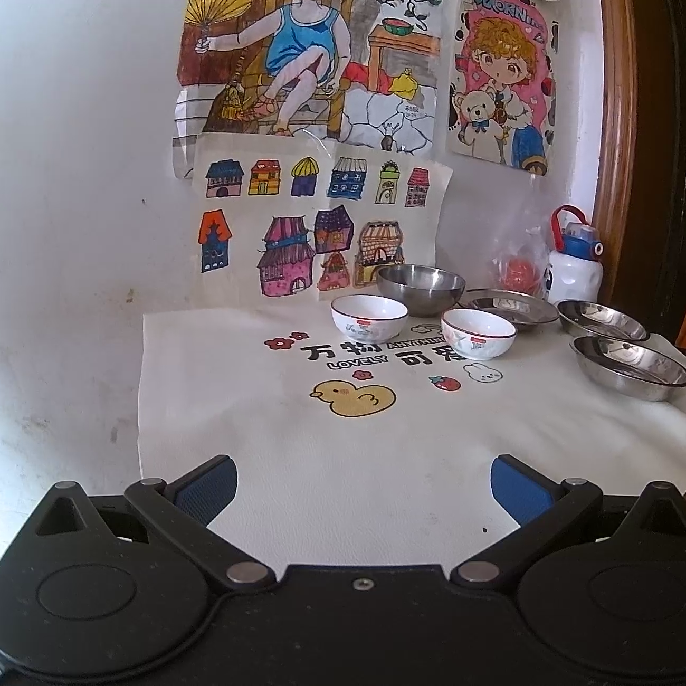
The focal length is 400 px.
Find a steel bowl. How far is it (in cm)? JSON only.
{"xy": [428, 291], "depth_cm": 49.3}
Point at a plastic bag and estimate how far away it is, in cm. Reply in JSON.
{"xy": [522, 260], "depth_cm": 65.0}
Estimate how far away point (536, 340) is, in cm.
50.2
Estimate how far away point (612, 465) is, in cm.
26.9
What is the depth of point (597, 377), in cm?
37.9
